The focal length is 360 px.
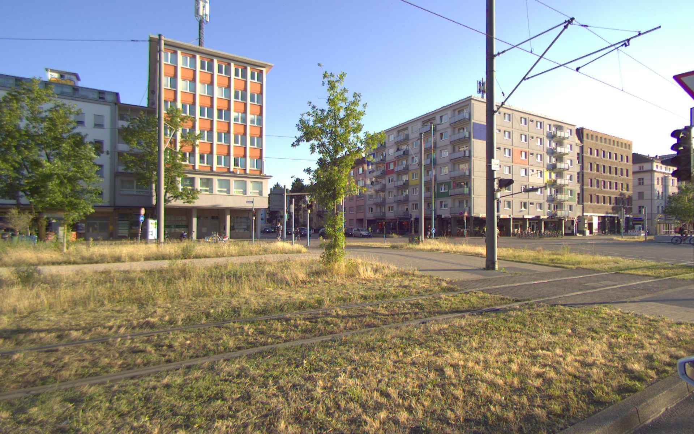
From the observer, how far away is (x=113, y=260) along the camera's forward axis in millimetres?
13487

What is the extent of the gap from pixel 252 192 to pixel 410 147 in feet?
108

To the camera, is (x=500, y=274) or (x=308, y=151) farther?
(x=500, y=274)

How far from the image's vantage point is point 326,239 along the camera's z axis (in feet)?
34.0

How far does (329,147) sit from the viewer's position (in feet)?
33.3

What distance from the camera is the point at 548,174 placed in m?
65.5

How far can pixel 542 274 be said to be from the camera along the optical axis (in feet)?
34.5

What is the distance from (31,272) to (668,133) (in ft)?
51.2

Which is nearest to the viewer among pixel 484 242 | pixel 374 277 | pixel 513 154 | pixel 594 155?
pixel 374 277

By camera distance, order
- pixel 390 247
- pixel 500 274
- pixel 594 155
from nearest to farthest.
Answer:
1. pixel 500 274
2. pixel 390 247
3. pixel 594 155

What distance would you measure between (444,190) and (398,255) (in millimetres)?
47469

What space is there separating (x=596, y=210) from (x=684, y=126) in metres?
79.6

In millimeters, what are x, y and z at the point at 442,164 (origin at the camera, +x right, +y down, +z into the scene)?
(16319, -9251, 62474)

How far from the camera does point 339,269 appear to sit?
9.93 meters

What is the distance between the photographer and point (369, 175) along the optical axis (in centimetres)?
7908

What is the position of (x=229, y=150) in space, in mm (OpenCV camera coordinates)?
(-15353, -8515, 45553)

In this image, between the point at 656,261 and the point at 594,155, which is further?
the point at 594,155

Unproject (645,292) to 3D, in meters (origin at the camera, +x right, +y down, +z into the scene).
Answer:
(6.35, 1.51, 7.65)

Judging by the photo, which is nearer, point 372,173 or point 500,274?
point 500,274

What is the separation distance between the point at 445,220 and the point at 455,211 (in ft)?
21.9

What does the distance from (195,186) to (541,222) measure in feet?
218

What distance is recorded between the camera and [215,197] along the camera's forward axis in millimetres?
44369

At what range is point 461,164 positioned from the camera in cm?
5742
